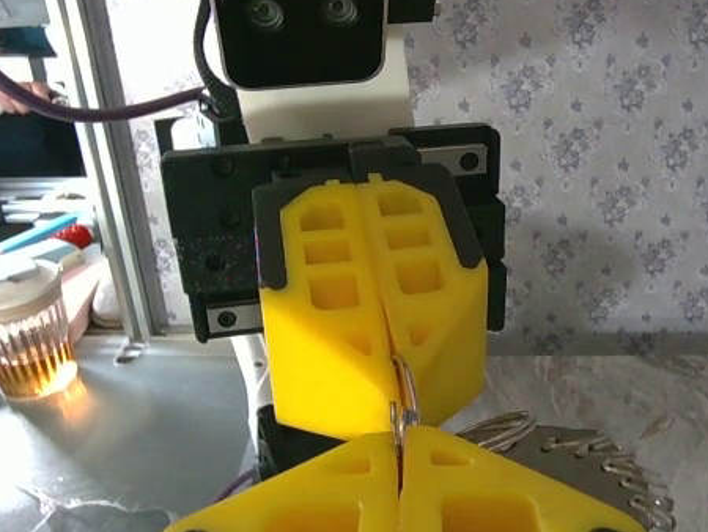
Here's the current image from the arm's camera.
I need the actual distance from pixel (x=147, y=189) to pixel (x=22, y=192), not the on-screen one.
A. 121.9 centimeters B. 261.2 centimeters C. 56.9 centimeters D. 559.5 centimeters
C
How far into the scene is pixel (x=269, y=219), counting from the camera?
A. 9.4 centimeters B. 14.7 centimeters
B
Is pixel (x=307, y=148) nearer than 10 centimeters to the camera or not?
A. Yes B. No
B
